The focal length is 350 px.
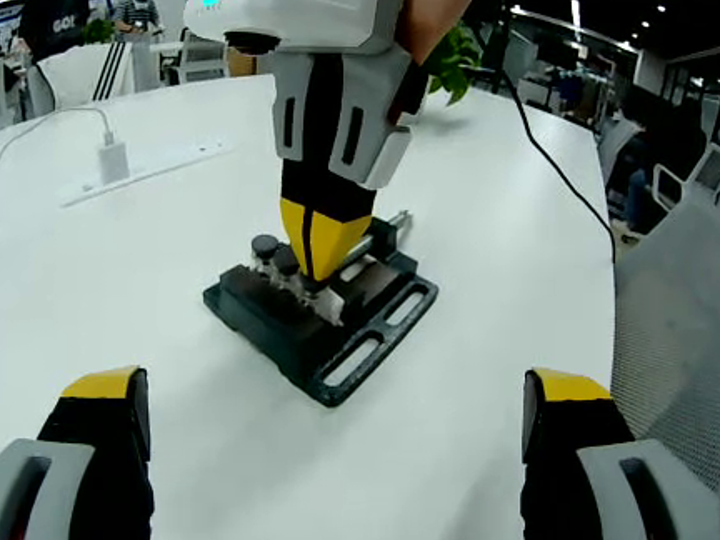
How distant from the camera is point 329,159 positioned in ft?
0.564

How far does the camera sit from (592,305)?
1.075 feet

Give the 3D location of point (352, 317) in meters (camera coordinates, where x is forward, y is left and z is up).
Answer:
(0.239, 0.005, -0.032)

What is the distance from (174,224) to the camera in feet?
1.092

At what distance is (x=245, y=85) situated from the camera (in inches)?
37.01

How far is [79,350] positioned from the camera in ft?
0.629

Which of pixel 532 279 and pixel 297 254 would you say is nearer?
pixel 297 254

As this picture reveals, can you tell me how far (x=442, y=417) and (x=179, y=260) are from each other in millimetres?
253

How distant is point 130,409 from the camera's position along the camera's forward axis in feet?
0.251

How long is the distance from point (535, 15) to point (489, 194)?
5821 mm

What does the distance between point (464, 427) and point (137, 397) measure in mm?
193

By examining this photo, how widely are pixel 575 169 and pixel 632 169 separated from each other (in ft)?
6.766

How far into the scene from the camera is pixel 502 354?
0.265 metres

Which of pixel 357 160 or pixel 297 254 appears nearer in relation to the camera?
pixel 357 160

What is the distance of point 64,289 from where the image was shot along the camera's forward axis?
8.98 inches

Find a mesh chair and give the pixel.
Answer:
(717, 370)

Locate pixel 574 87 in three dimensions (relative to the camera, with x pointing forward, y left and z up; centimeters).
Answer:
(371.5, -301.5, 235.3)

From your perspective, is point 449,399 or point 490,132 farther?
point 490,132
